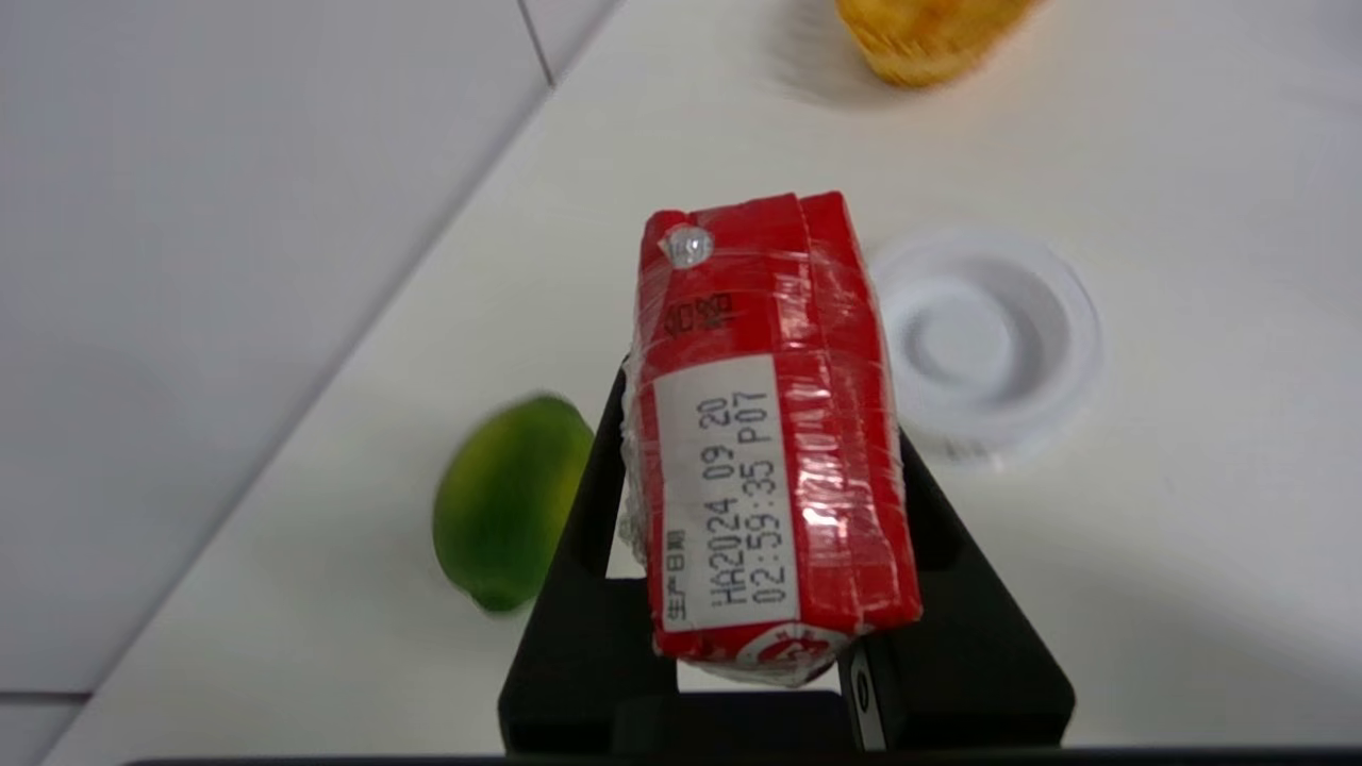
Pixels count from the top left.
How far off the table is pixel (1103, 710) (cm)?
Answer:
It's 0.0 cm up.
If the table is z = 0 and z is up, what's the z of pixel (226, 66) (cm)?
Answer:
Its height is 14.0 cm.
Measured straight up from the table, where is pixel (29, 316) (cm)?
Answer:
It's 12.7 cm up.
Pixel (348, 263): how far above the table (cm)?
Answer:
It's 3.3 cm up.
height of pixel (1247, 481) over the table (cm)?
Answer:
Its height is 0.0 cm.
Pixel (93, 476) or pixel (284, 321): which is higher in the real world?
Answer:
Pixel (93, 476) is higher.
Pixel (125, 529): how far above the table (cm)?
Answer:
Its height is 4.0 cm.
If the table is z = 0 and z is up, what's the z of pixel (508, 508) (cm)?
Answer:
Its height is 6.0 cm.
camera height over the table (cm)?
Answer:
It's 29.8 cm up.
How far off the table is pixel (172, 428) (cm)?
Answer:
Its height is 5.3 cm.
